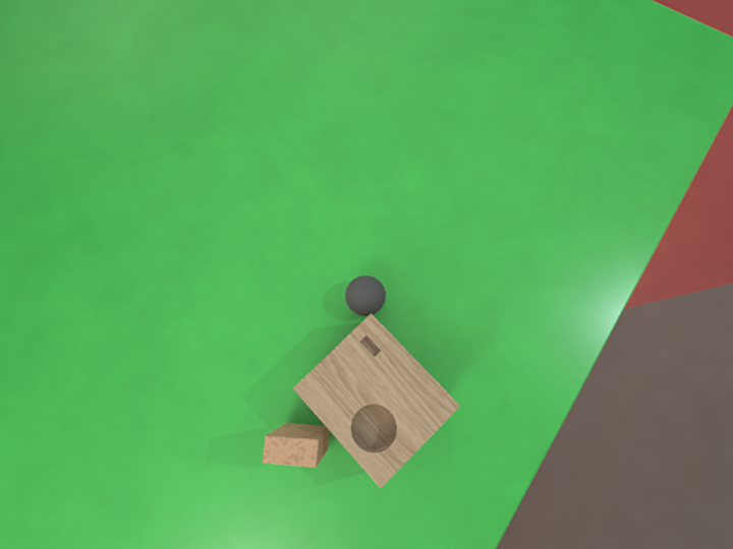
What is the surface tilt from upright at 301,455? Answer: 90°
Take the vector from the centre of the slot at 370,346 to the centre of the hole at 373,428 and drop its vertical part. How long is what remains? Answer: 2.6 in
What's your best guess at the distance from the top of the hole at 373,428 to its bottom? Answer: 0.7 in
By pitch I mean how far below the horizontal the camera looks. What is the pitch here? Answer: 77°
